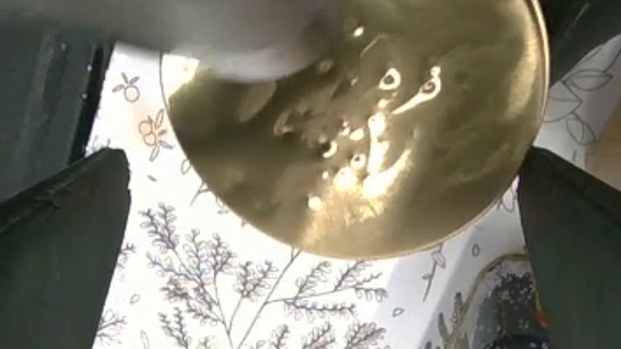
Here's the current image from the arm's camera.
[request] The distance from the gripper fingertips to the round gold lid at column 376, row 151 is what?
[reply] approx. 1.2 cm
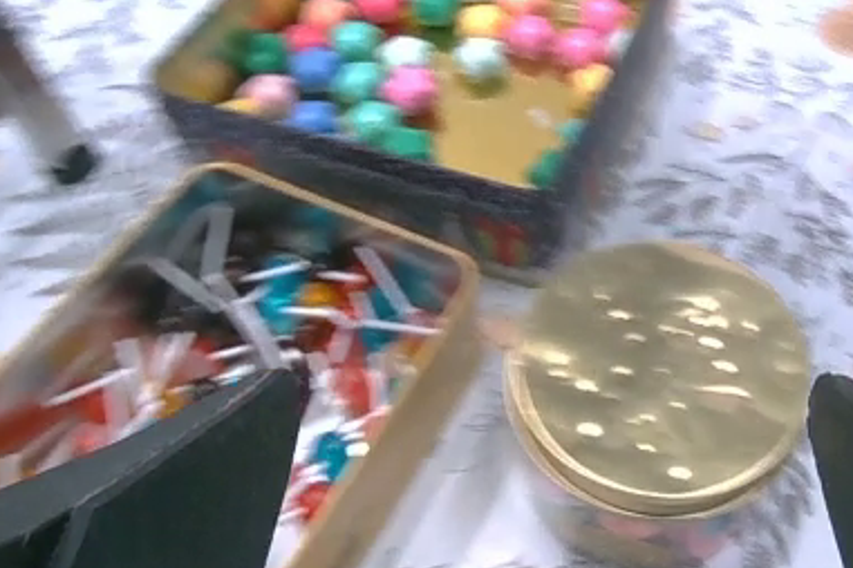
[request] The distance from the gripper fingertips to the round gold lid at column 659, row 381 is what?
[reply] approx. 9.5 cm
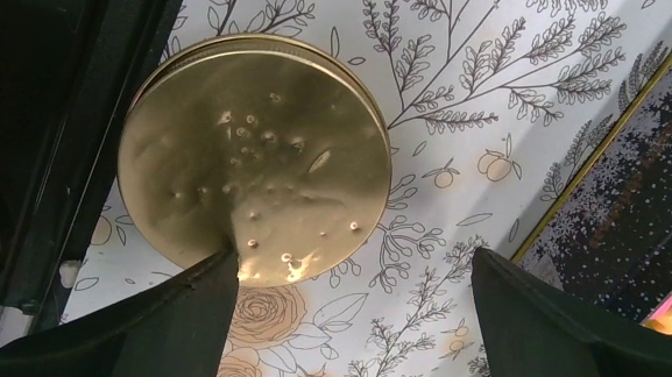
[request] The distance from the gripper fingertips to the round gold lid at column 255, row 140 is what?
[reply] approx. 4.9 cm
